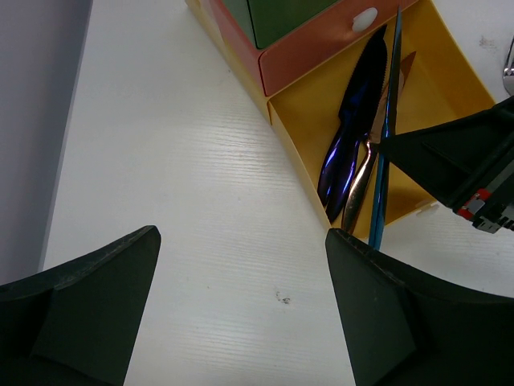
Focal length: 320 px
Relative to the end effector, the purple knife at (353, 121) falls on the right.
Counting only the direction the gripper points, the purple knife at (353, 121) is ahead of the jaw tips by 19.8 cm.
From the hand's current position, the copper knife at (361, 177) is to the right.
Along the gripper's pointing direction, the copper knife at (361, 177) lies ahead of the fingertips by 14.6 cm.
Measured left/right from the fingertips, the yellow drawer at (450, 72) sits 20.2 cm to the right.
